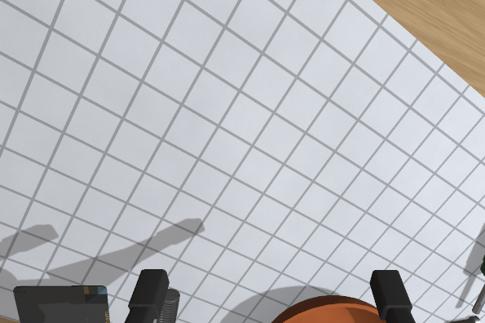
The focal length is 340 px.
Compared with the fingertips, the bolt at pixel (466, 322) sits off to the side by 16.0 cm right.
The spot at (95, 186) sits 11.6 cm from the gripper's fingertips.
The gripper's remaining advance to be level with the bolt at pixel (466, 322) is 7.0 cm.
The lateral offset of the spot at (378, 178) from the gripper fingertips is 6.9 cm right.
